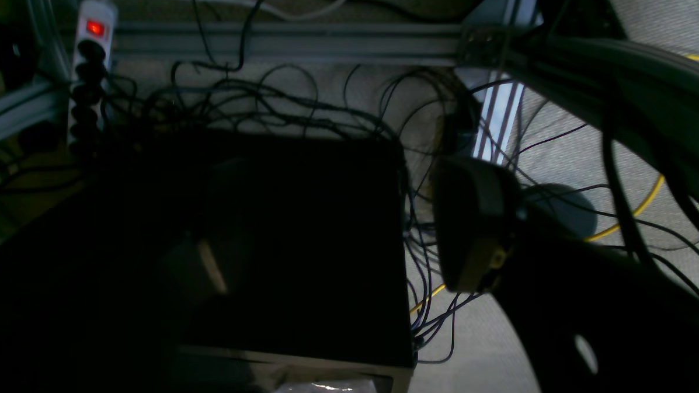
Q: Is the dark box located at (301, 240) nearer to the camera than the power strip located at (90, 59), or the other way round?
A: The dark box
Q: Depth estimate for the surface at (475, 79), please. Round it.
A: ~55 cm
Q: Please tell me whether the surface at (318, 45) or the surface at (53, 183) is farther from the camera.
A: The surface at (53, 183)
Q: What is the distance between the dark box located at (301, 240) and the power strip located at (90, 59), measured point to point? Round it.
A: ~49 cm
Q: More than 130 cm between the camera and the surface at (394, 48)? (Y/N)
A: N
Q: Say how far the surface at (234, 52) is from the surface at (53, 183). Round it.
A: ~46 cm
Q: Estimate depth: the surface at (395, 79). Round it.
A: ~61 cm
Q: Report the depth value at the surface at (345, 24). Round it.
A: ~54 cm
